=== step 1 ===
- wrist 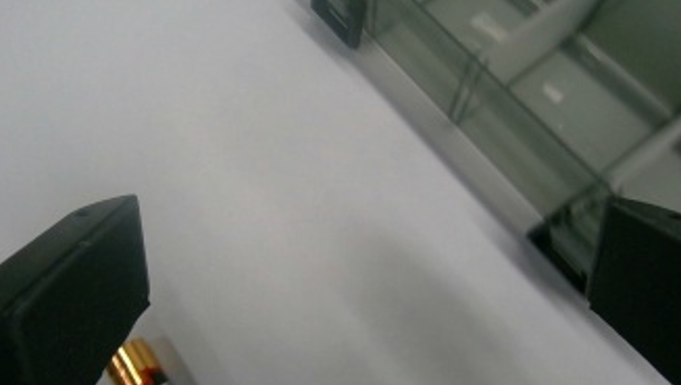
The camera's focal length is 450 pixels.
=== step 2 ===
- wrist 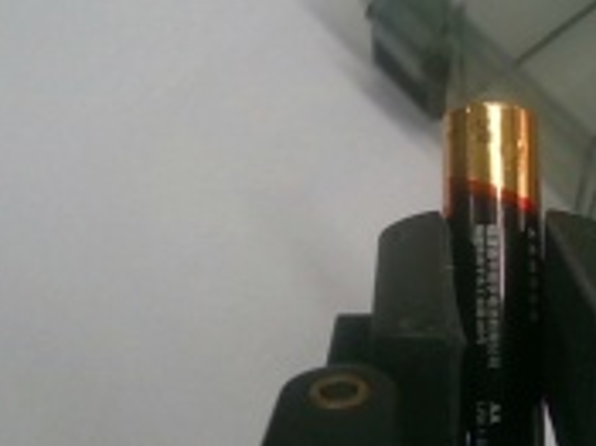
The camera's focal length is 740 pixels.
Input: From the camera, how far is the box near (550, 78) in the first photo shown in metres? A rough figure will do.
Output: ~0.17 m
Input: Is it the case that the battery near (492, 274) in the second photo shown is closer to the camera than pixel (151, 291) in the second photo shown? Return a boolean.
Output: true
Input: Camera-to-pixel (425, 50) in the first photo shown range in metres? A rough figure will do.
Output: ~0.15 m
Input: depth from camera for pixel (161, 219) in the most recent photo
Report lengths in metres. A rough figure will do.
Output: ~0.21 m
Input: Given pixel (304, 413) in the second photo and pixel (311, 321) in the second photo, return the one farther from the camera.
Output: pixel (311, 321) in the second photo
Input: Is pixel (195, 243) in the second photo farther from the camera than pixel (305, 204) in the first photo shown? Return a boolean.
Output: true
